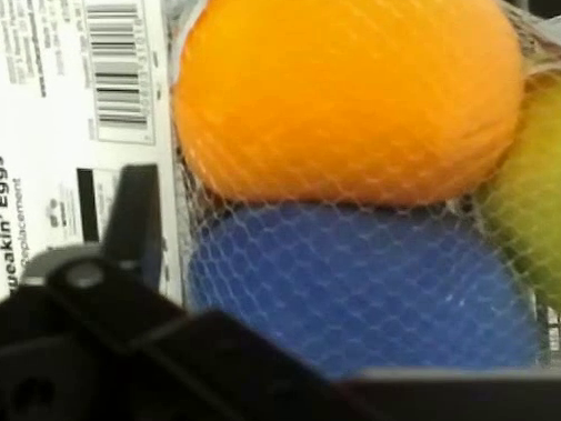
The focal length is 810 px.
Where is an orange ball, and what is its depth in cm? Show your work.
Location: (347, 92)
Edges: (180, 62), (522, 72)
Size in pixels = sqrt((522 - 180)^2 + (72 - 62)^2) = 342 px
True size: about 7.4 cm
Distance from the camera = focal length * true size / size in pixels = 810 * 7.4 / 342 = 17.5 cm
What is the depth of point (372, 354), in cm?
16.6
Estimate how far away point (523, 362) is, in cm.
17.4
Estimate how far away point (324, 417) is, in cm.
7.9
